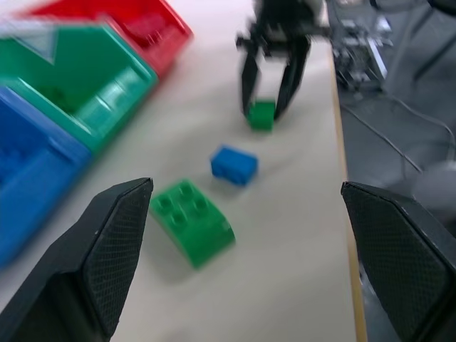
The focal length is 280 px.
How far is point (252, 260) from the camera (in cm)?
16.3
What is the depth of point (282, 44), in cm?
25.5
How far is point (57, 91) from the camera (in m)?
0.31
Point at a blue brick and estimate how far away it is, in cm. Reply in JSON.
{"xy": [233, 165], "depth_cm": 21.1}
